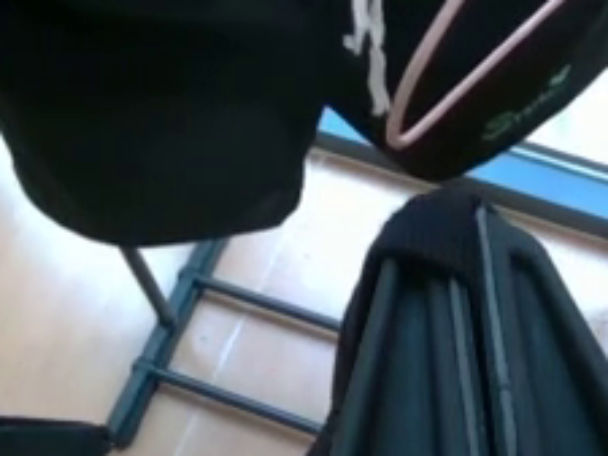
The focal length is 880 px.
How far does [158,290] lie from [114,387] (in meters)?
0.186

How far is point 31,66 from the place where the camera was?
51.9 cm

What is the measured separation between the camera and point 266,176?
2.297 ft

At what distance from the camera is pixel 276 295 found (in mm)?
1403

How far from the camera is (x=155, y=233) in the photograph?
2.269ft

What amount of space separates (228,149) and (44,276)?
0.920 metres

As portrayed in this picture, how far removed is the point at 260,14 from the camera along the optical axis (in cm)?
52.0

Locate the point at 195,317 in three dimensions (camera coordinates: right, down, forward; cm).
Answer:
(-16.7, 14.1, 140.6)

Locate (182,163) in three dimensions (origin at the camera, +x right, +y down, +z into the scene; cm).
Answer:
(-8.2, -4.4, 62.4)

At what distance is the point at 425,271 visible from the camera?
4.09 inches

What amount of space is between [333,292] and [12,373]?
19.97 inches

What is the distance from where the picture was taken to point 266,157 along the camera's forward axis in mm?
678

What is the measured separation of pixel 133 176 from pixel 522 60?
304 mm

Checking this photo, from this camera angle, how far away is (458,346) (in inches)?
3.52

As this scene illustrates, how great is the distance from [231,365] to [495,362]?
128.7cm

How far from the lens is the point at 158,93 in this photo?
0.560 metres

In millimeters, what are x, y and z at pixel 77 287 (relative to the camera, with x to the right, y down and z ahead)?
(-361, 98, 1459)

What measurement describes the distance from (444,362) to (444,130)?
642mm
